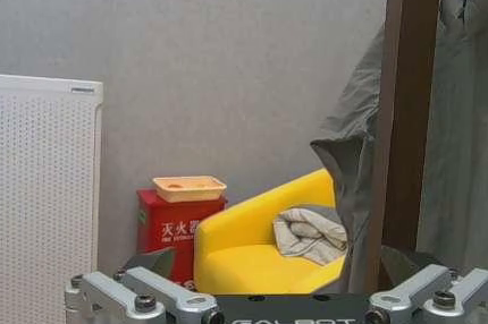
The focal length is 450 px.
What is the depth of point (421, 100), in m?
0.683
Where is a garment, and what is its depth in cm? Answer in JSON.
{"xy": [308, 231], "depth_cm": 192.5}
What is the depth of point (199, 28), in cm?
196.8
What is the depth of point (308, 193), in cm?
210.0
